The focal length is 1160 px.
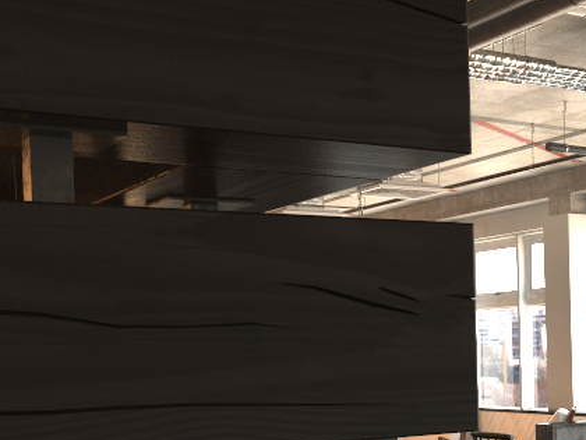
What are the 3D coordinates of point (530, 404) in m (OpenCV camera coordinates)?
(2.41, 1.95, 12.55)

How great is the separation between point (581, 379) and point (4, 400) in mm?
10048

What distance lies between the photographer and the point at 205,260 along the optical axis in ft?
5.00

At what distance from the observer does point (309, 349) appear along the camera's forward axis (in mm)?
1555

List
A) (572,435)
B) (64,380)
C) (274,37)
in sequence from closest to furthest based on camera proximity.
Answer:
1. (64,380)
2. (274,37)
3. (572,435)

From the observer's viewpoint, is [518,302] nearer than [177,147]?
No

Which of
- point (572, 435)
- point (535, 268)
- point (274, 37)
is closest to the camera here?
point (274, 37)

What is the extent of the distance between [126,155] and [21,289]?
36cm

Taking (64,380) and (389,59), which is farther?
(389,59)

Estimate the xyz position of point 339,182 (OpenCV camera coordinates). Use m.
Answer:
(0.07, -0.06, 1.98)

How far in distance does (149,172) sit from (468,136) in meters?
0.55

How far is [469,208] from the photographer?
13.0 metres

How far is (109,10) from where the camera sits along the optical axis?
152 centimetres

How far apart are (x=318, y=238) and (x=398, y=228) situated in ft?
0.36

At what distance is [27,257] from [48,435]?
0.64ft

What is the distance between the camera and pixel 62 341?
4.80 ft

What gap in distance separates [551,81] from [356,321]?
5282mm

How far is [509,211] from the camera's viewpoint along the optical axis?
12754 mm

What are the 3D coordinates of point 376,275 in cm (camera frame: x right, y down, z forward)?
(10, 7, 160)

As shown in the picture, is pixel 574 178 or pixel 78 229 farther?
pixel 574 178

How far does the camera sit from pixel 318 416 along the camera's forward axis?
155 centimetres

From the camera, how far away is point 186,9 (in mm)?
1552

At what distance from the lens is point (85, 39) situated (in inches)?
59.4
